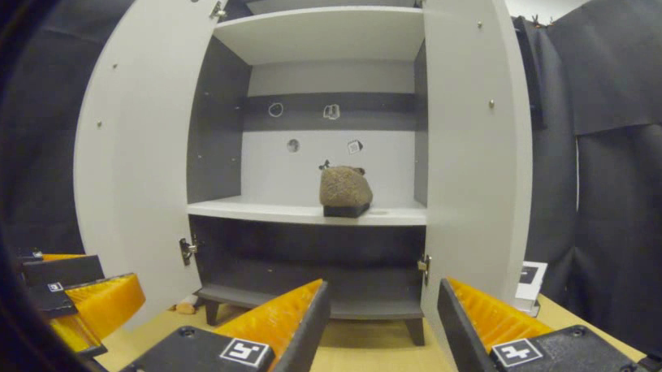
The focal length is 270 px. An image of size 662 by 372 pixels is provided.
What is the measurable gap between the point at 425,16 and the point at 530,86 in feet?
2.627

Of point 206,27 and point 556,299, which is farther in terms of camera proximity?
point 556,299

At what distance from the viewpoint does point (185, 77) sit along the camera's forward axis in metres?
0.426

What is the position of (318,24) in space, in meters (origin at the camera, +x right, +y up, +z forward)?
(-0.048, 0.411, 0.485)

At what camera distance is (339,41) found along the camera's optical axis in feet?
1.826

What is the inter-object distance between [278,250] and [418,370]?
0.514 metres

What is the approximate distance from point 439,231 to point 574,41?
1.242m

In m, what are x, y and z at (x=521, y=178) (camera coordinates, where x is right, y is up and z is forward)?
(0.124, 0.005, 0.138)

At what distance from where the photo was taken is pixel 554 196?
78.6cm

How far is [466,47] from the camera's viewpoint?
20.9 cm

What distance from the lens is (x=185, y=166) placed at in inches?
18.70

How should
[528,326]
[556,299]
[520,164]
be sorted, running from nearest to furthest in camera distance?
[528,326], [520,164], [556,299]

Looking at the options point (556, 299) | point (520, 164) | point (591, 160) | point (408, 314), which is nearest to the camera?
point (520, 164)

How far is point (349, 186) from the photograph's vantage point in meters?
0.381

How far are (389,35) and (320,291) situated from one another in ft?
2.006

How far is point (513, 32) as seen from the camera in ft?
0.431

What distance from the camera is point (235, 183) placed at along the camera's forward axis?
2.301ft

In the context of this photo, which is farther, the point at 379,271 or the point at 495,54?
the point at 379,271

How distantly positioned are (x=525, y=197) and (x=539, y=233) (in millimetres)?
1031

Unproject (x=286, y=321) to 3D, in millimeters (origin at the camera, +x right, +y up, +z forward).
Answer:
(-24, -70, 104)

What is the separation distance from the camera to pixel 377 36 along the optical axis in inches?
20.55

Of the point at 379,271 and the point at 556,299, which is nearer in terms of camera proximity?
the point at 379,271

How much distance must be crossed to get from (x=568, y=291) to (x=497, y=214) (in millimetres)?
1269
